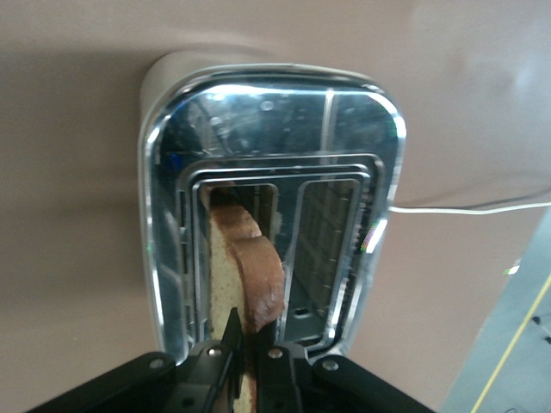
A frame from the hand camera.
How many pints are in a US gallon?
Eight pints

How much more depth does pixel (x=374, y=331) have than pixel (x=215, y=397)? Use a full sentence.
The front-to-back separation from pixel (x=215, y=397) back to pixel (x=374, y=331) is 20.0 inches.

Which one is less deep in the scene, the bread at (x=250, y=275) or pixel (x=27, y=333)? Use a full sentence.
Depth-wise, of the bread at (x=250, y=275) and pixel (x=27, y=333), the nearer is the bread at (x=250, y=275).

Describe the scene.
A black gripper holds a slice of bread at one slot of a shiny metal-topped toaster. The toaster sits on a plain brownish surface, with a white cord running off to the right. A grey area with a yellow line is visible in the lower right corner.

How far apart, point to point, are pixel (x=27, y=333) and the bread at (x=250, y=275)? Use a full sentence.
Between pixel (x=27, y=333) and the bread at (x=250, y=275), the distance is 14.4 inches.

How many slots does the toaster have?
Two

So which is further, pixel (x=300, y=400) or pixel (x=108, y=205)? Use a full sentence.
Of the pair pixel (x=300, y=400) and pixel (x=108, y=205), the one farther out is pixel (x=108, y=205).

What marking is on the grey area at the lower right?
A yellow line

